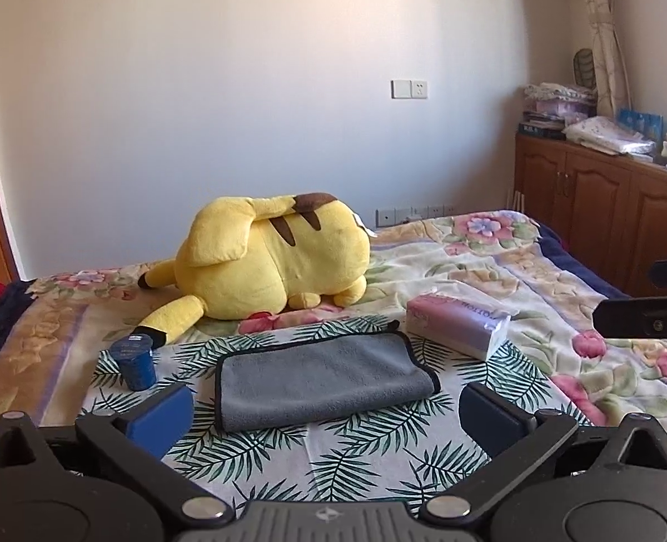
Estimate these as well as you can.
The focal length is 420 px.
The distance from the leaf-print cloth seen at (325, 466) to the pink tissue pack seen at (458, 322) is 300 mm.
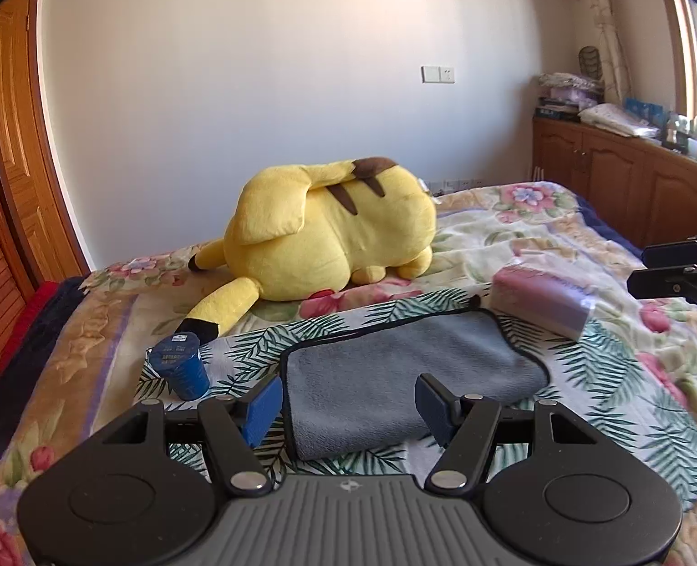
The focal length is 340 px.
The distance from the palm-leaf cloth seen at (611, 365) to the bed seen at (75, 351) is 829 mm.
